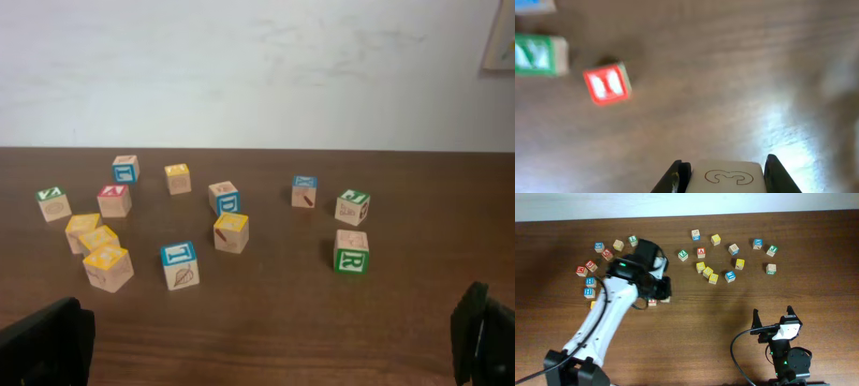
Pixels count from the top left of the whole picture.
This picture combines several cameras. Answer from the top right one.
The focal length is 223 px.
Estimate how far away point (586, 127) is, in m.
0.230
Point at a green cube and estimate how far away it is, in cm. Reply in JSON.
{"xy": [534, 55], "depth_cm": 17.8}
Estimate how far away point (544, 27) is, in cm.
20.1
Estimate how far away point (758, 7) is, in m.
0.250
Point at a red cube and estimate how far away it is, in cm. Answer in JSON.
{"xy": [607, 84], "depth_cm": 19.8}
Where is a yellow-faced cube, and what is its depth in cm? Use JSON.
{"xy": [723, 188], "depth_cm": 7.3}
